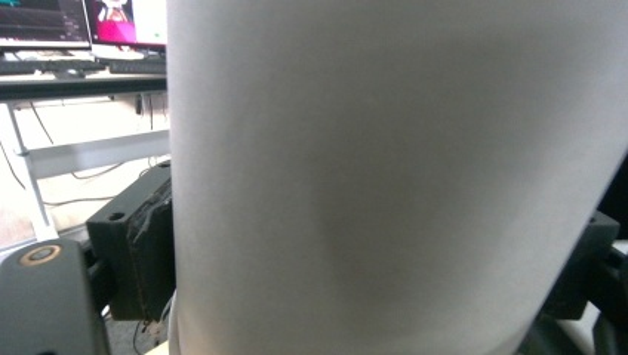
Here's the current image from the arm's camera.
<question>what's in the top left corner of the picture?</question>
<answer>computer screens</answer>
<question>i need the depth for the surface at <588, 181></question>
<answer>Around 5.0 centimeters</answer>
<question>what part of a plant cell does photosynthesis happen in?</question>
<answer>the chloroplast</answer>
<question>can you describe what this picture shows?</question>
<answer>a big smooth grey object fills most of the view between black gripper parts, with a desk, screens and cables behind it on the left.</answer>
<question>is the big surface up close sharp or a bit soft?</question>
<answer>a bit soft and blurry</answer>
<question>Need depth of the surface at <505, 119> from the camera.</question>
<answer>Around 4.2 centimeters</answer>
